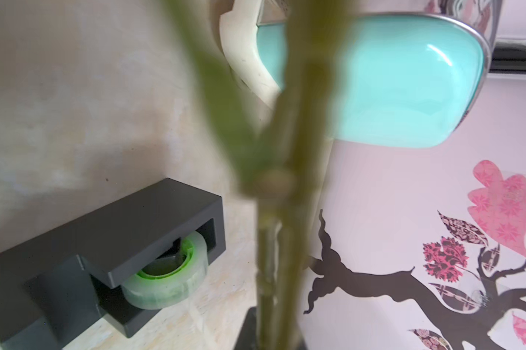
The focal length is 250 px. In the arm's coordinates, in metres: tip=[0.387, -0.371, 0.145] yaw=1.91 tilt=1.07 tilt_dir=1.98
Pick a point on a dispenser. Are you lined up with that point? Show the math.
Dispenser: pixel (93, 275)
Going straight down, the gripper lands at: (145, 260)
Error right in the picture ~ -0.015 m
Error up in the picture ~ -0.007 m
Picture right, in the arm's axes = (cos(yaw), sin(yaw)) = (cos(1.91), sin(1.91)) = (-0.333, 0.943)
Picture up, in the arm's axes = (-sin(yaw), cos(yaw)) = (-0.943, -0.333)
Move = error right * picture right + error up * picture up = -0.015 * (-0.333, 0.943) + (-0.007) * (-0.943, -0.333) = (0.012, -0.012) m
New position = tip + move = (0.387, -0.371) + (0.012, -0.012) = (0.399, -0.383) m
Length of the move = sqrt(0.012**2 + (-0.012)**2) = 0.017 m
Lined up (within 0.02 m)? 0.017 < 0.02, so yes
